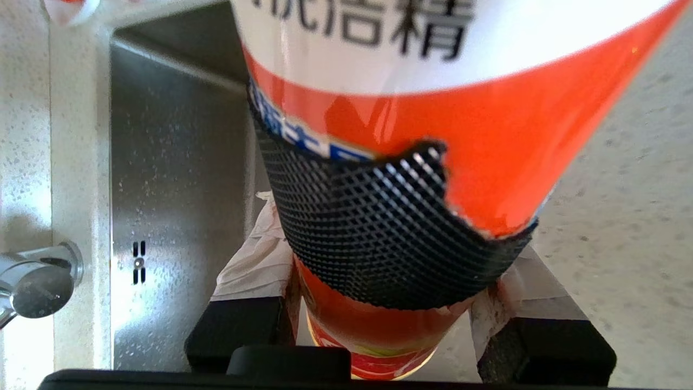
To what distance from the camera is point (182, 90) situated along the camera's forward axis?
1.373 feet

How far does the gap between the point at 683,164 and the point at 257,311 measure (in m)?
0.188

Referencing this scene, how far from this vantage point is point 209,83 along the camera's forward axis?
447 millimetres

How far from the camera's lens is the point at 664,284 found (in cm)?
15.5

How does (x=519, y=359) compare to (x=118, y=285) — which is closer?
(x=519, y=359)

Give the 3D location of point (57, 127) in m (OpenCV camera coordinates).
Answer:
(-0.308, -0.079, 0.372)

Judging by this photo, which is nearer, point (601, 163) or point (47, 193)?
point (601, 163)

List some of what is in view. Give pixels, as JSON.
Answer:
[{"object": "black mesh sleeve", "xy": [379, 239]}]

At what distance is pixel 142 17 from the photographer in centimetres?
33.4

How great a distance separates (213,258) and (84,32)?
0.296 metres

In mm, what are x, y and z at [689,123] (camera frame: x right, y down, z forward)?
(149, -34, 151)

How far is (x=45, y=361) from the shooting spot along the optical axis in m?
0.409

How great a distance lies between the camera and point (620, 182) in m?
0.161

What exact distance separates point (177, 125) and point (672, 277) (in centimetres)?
45.4

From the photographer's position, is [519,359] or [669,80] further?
[669,80]

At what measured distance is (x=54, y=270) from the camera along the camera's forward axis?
320 millimetres

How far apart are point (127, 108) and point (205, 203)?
0.480 feet

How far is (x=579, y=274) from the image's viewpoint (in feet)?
0.547
